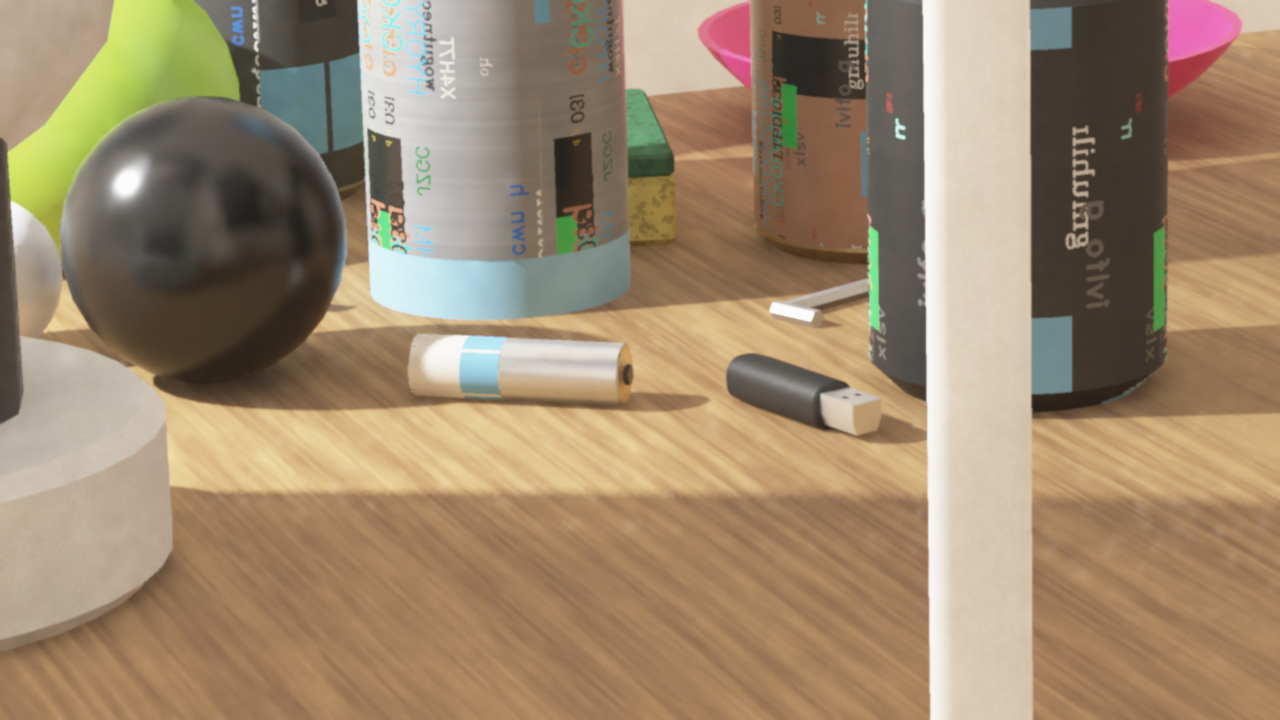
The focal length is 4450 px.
the depth at the surface at (573, 92)? No need to be exact. Use a full sentence. The surface at (573, 92) has a depth from the camera of 1083 millimeters.
Tell me the distance from the viewpoint to the surface at (173, 658). No need to be exact. Answer in a sentence. The distance between the camera and the surface at (173, 658) comes out to 852 millimeters.
How far from the camera would you say the plug near (802, 394) is? No need to be exact. Use a full sentence. Along the camera's viewing axis, the plug near (802, 394) is 989 millimeters out.
How far off is the surface at (421, 135) from whoever took this picture? No need to be exact. Tell me briefly. The surface at (421, 135) is at a depth of 1084 millimeters.
Please compute the straight-line distance between the plug near (802, 394) and the surface at (241, 212). No need to be exact. Use a full sentence. A straight line from the plug near (802, 394) to the surface at (241, 212) would be 134 millimeters long.
